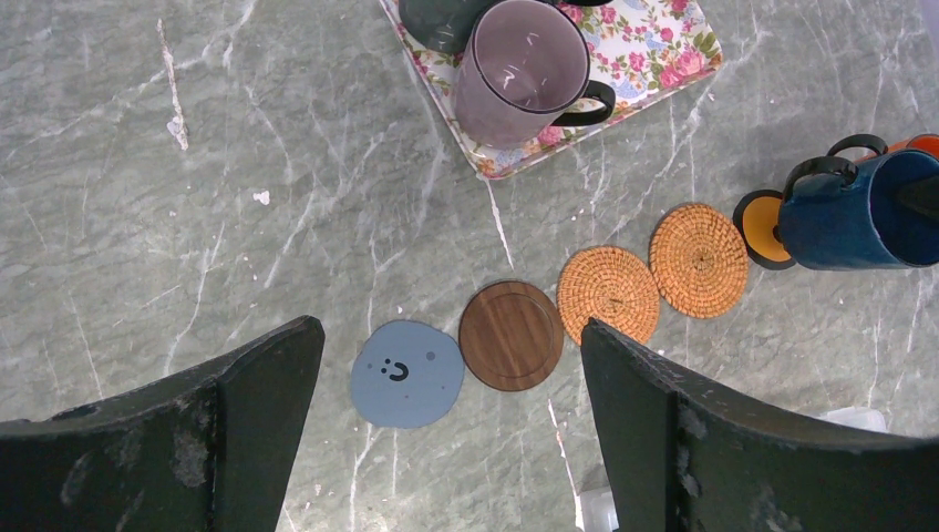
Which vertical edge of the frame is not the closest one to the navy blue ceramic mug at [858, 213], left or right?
Left.
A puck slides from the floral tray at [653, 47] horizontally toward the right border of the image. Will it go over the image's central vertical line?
No.
